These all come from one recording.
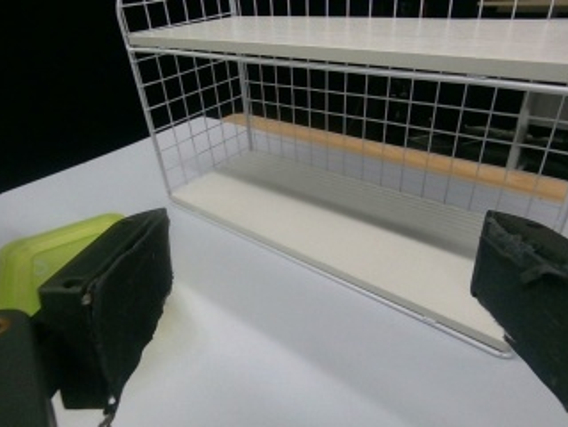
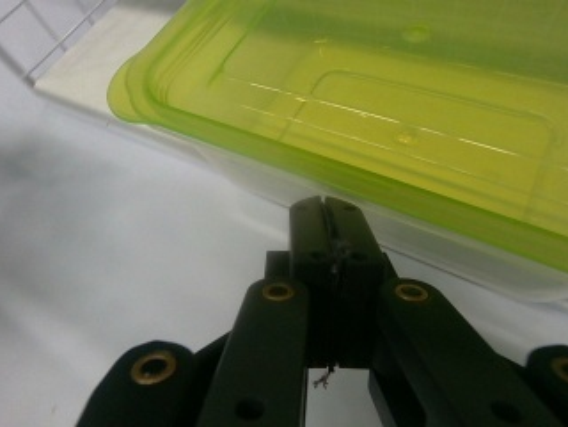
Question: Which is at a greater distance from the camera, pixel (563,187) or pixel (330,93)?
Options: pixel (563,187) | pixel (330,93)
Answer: pixel (330,93)

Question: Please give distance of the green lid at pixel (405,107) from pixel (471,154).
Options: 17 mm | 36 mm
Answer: 36 mm

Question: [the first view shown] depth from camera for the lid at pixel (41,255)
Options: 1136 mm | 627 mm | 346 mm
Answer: 346 mm

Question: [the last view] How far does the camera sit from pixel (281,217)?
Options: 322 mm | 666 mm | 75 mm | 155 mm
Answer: 155 mm

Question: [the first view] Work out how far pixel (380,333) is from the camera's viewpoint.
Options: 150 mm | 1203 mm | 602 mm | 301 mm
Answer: 301 mm

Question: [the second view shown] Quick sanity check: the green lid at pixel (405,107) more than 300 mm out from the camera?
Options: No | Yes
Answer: No

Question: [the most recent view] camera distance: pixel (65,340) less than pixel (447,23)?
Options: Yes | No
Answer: Yes

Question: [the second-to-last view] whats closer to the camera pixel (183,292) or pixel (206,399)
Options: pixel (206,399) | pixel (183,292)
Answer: pixel (206,399)

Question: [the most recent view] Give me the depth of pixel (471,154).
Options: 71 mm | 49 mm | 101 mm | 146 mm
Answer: 146 mm

